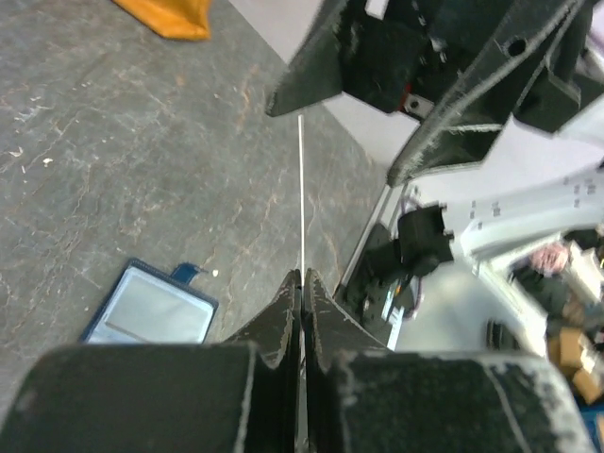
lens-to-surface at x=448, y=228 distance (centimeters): 49.5
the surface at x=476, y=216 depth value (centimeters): 48.2
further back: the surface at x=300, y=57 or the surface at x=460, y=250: surface at x=460, y=250
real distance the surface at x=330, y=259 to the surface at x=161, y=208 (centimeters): 25.7
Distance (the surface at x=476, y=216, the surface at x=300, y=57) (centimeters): 37.3
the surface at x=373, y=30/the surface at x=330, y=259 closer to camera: surface at x=373, y=30
